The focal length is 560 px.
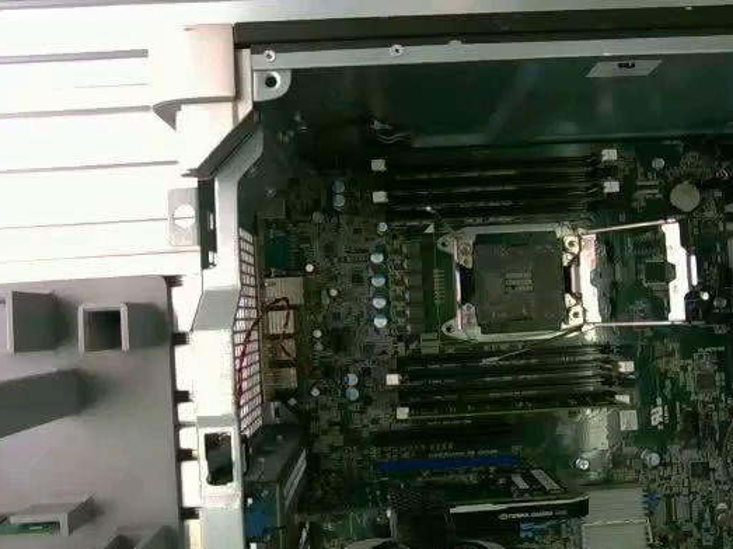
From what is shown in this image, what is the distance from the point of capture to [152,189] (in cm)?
39.0

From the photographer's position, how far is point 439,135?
354 millimetres

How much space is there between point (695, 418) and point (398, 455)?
196mm

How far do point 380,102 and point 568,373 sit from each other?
0.209m

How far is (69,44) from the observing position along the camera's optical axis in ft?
1.307

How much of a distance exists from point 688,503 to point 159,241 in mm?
397

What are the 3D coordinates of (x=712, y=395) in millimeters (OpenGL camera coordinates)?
(230, -80, -356)

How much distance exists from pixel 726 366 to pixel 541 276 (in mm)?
139

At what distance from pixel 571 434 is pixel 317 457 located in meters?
0.166

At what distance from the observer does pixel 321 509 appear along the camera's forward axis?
12.24 inches

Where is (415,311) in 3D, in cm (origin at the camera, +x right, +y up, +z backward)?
(3.2, -2.4, -35.6)

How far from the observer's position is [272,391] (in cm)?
34.0

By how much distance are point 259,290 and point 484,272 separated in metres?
0.143

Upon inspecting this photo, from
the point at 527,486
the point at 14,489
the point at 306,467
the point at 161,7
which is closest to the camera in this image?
the point at 527,486

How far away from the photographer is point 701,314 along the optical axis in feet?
1.172

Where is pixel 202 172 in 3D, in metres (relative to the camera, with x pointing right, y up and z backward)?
(-0.066, 0.041, -0.227)

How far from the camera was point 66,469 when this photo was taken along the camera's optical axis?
372 millimetres

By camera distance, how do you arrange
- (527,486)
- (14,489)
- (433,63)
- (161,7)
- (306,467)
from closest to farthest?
(433,63) < (527,486) < (306,467) < (14,489) < (161,7)

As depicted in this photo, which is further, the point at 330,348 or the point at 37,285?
the point at 37,285

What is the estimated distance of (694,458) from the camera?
353 millimetres

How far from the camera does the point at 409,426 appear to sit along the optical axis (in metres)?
0.355

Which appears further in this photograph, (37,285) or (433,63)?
(37,285)

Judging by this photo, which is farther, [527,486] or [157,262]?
[157,262]
